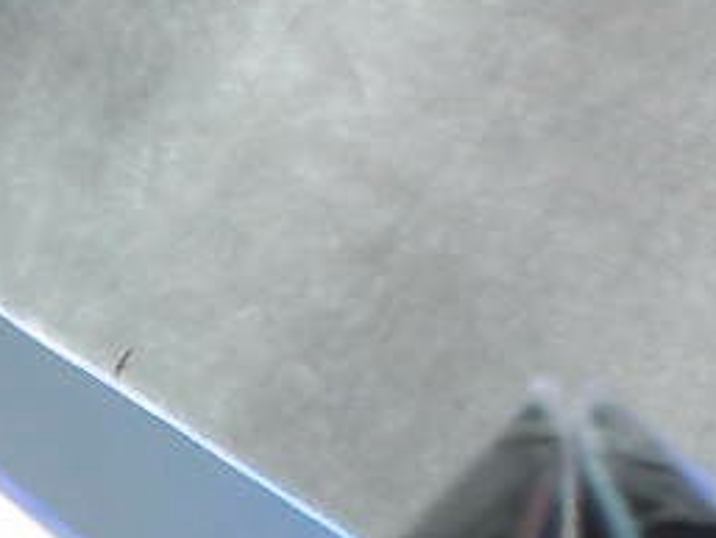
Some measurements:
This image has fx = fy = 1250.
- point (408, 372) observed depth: 16.0 in
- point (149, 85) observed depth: 20.3 in
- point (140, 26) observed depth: 21.0 in
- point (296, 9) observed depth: 19.4 in
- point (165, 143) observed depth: 19.6 in
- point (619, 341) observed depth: 14.6 in
